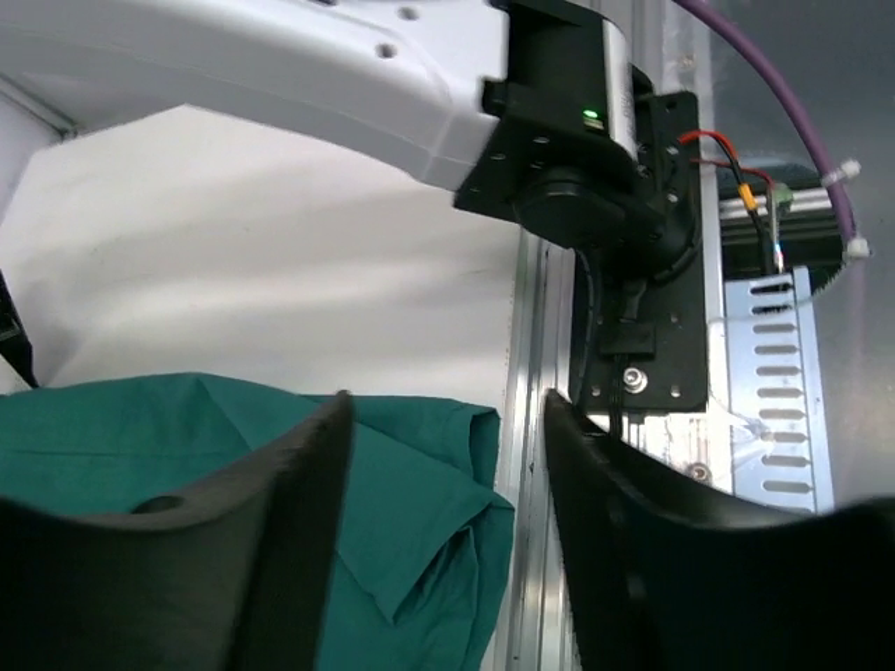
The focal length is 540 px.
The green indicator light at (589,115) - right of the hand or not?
Yes.
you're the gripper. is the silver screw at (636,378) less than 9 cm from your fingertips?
No.
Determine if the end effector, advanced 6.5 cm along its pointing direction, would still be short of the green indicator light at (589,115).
Yes.
